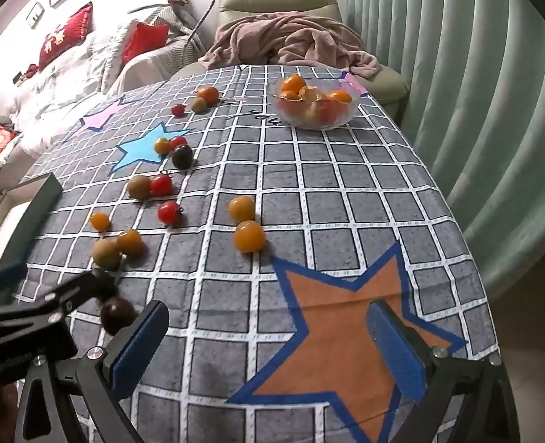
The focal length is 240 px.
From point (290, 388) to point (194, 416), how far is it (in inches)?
2.34

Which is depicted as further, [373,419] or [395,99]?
[395,99]

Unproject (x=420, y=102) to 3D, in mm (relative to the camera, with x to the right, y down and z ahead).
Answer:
(550, -452, 666)

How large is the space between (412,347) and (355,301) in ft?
0.27

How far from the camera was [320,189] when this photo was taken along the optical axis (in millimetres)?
216

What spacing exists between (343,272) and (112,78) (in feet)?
4.57

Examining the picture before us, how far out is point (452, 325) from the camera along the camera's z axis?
124 mm

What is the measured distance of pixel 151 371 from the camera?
0.11m

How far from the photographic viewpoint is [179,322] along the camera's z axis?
135 millimetres

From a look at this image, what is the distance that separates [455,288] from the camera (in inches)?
5.58

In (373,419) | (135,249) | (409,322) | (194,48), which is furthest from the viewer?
(194,48)

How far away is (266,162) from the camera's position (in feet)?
0.80

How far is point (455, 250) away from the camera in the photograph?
0.535 ft

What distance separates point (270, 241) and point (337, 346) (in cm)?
9.1

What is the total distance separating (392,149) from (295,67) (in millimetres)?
417

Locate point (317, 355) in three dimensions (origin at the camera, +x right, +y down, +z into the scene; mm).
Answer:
(27, 79, 122)

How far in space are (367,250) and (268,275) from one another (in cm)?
7.8

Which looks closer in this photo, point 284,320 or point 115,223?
point 284,320

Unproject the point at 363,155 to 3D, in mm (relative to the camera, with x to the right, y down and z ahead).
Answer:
(108, -79, 256)

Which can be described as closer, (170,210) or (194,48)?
(170,210)

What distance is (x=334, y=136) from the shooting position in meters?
0.28

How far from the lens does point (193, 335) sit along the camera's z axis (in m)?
0.13

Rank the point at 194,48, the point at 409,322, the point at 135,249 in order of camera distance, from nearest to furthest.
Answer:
the point at 409,322 < the point at 135,249 < the point at 194,48
